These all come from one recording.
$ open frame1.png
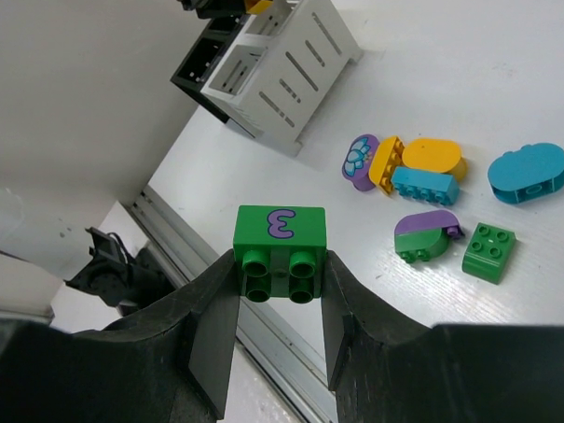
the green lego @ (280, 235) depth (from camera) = 0.127 m
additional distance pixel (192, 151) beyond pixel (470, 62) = 0.293 m
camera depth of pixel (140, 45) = 0.715 m
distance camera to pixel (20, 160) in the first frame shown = 0.676 m
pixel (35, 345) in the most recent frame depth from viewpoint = 0.037 m
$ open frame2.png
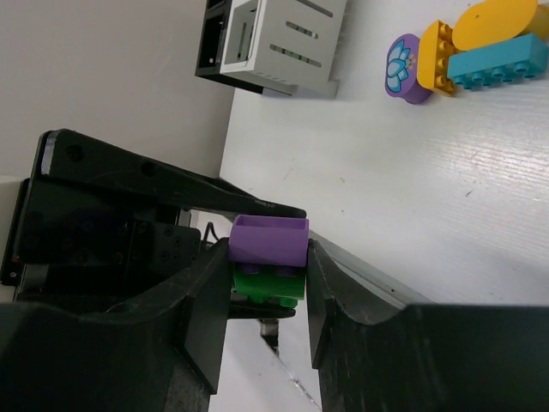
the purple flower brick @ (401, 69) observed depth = 0.334 m
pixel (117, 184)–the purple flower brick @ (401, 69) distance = 0.293 m
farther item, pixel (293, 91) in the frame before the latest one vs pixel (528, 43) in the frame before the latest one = Pixel (293, 91) in the frame before the latest one
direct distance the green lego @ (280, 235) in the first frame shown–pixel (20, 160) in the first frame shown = 0.733 m
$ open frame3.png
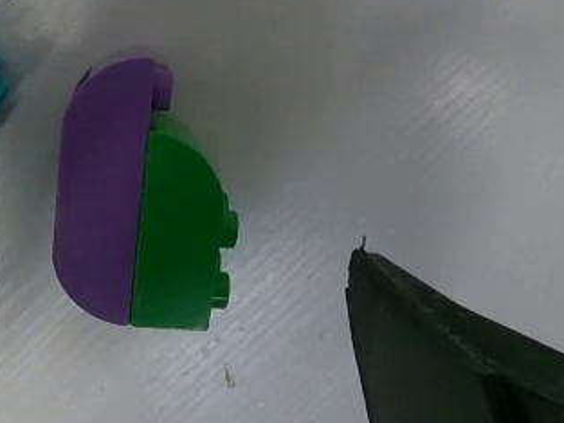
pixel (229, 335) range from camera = 0.205 m
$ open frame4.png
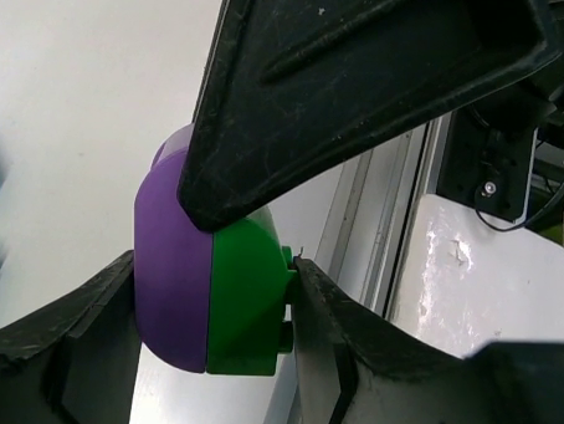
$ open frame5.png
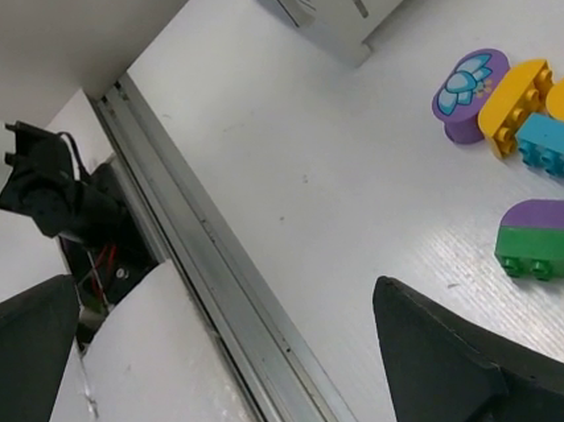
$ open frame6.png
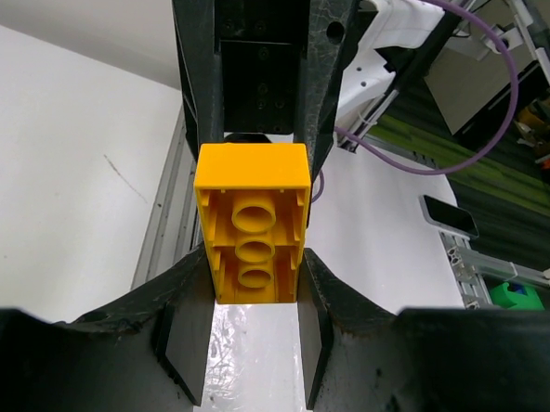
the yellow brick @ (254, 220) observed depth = 0.111 m
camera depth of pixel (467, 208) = 2.744 m
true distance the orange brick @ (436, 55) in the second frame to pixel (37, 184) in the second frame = 0.320 m
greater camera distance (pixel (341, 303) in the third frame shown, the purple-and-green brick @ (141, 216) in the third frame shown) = Pixel (341, 303) in the third frame shown
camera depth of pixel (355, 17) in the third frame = 0.185 m
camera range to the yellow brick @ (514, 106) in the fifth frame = 0.353 m
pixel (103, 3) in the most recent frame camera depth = 0.619 m
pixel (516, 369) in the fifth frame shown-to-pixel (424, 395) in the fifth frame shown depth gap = 0.026 m
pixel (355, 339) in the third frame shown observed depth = 0.145 m
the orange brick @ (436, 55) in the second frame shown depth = 0.304 m
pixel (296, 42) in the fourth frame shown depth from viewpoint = 0.098 m
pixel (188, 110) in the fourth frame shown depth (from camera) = 0.391 m
